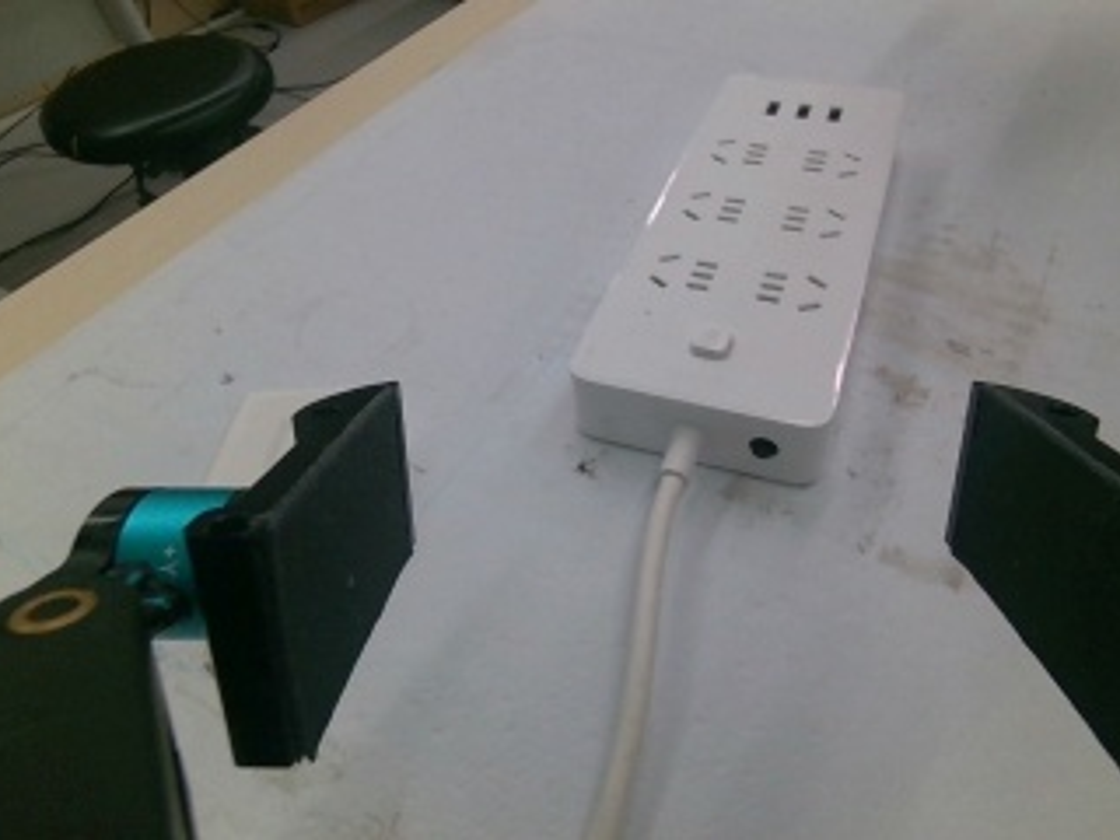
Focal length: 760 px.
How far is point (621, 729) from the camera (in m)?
0.19
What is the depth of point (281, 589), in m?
0.07
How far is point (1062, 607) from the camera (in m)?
0.08
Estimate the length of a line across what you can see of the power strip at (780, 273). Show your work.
Actual span ≈ 8.3 cm
Edges: (639, 241), (861, 292)
Apparent span = √((861 − 639)² + (292 − 241)²) = 228 px
